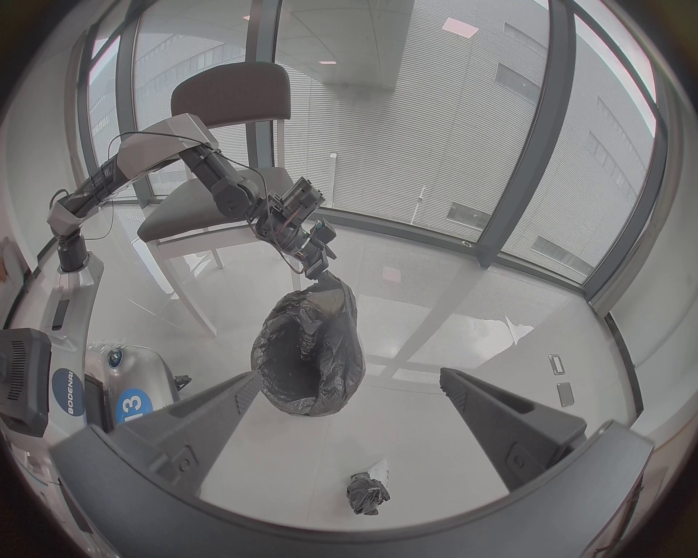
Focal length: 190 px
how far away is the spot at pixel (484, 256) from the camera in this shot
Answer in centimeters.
105.4
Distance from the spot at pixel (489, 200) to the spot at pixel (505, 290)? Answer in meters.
0.561
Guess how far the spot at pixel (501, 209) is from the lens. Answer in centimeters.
89.9
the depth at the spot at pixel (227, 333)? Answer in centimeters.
58.0
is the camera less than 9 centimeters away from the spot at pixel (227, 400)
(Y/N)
Y
